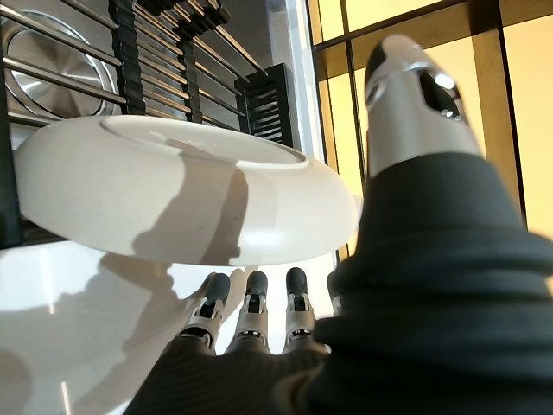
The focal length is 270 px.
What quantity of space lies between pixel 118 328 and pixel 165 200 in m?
0.051

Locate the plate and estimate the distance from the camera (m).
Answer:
(174, 198), 0.090 m

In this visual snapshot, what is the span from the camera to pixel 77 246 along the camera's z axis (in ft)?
0.281

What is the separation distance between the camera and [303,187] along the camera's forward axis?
0.400 ft

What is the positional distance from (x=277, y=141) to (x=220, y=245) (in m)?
0.338

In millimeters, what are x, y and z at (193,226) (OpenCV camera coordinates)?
(-27, 5, 89)

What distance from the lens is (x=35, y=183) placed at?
9.1 centimetres

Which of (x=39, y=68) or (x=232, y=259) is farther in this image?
(x=39, y=68)

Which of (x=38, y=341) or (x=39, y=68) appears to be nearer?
(x=38, y=341)

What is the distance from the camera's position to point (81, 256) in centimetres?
8.7

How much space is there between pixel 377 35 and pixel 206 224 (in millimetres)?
505

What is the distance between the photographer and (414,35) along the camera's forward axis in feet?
1.484

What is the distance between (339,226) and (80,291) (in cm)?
10.6

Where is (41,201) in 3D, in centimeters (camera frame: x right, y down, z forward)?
(-7.7, -0.3, 8.9)

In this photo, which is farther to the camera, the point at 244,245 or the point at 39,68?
the point at 39,68

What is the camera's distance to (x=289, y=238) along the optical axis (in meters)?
0.106

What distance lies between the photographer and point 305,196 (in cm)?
11.9

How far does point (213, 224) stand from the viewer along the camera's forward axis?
92 millimetres
